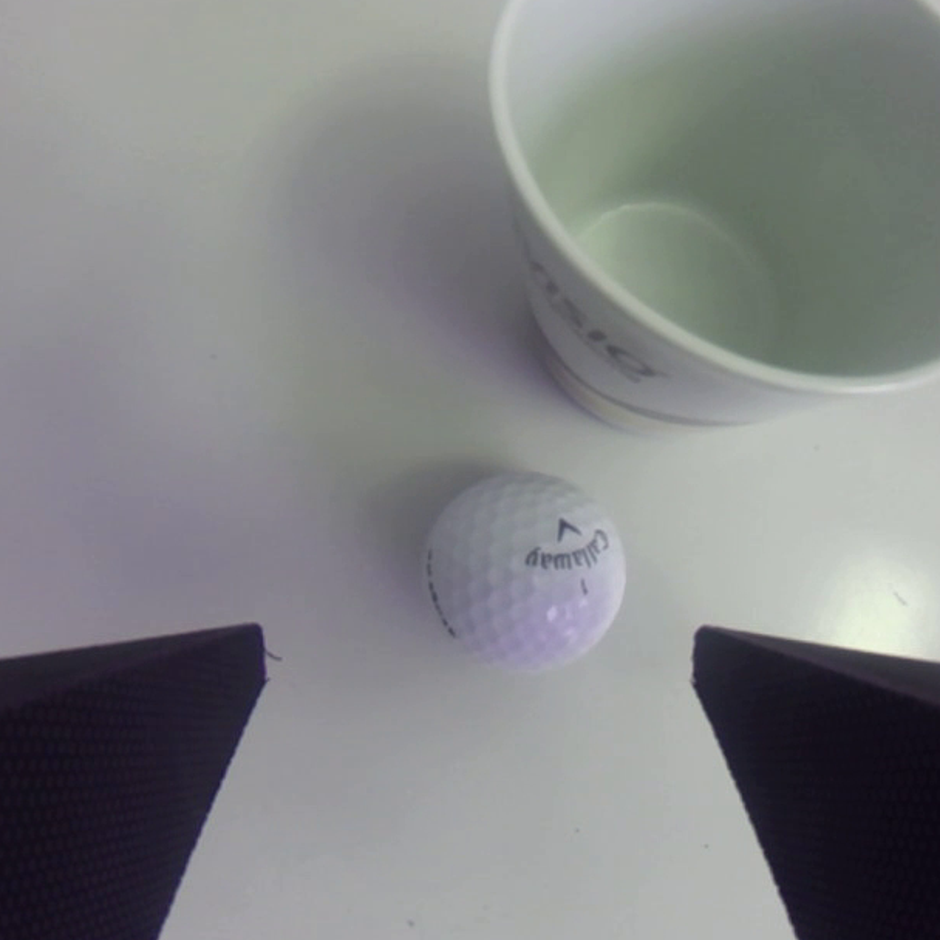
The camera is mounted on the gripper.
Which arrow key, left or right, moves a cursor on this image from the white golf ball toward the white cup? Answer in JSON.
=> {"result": "right"}
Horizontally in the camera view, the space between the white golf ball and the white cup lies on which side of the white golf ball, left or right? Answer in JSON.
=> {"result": "right"}
